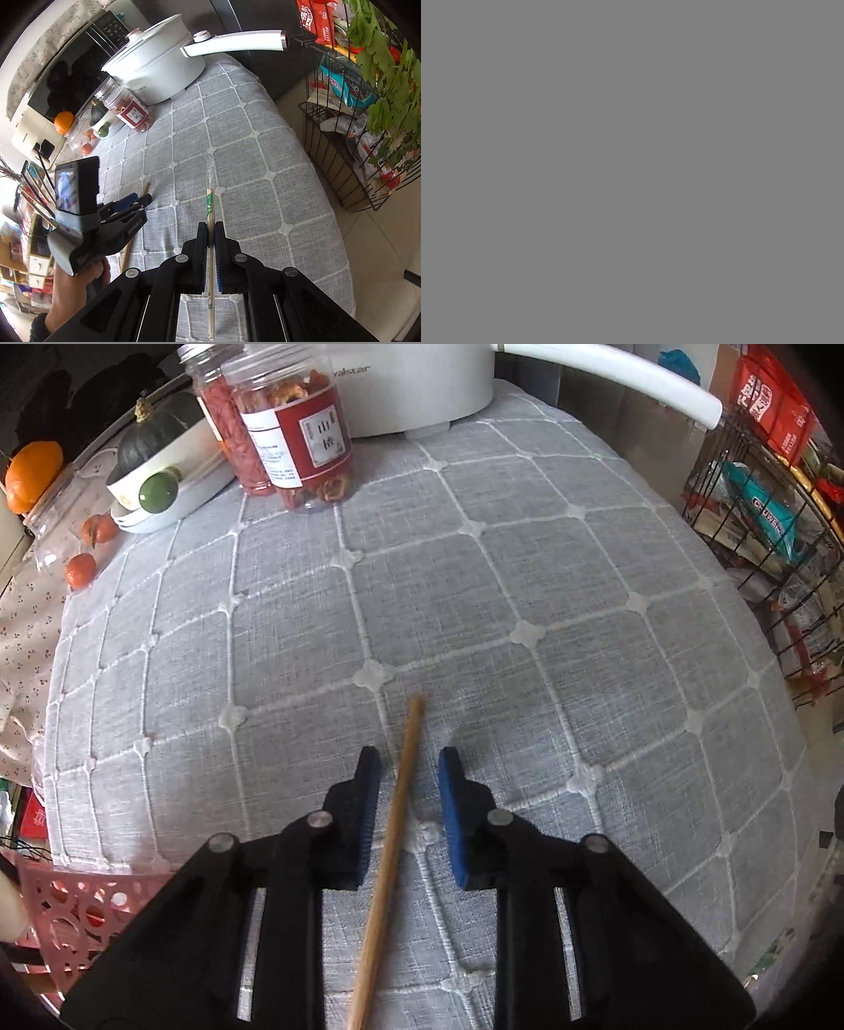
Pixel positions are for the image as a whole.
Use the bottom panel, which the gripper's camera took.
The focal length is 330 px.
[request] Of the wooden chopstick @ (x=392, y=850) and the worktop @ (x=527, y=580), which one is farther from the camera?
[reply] The worktop, it's more distant.
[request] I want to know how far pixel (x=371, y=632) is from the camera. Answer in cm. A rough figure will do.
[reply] It's about 15 centimeters away.
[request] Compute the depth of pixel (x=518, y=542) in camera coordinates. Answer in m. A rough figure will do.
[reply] 0.16 meters.
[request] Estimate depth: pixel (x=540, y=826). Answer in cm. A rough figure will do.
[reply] Approximately 11 centimeters.
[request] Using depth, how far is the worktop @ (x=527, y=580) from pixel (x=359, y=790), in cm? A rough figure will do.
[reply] 13 centimeters
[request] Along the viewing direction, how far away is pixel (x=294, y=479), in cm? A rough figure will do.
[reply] 16 centimeters or so.
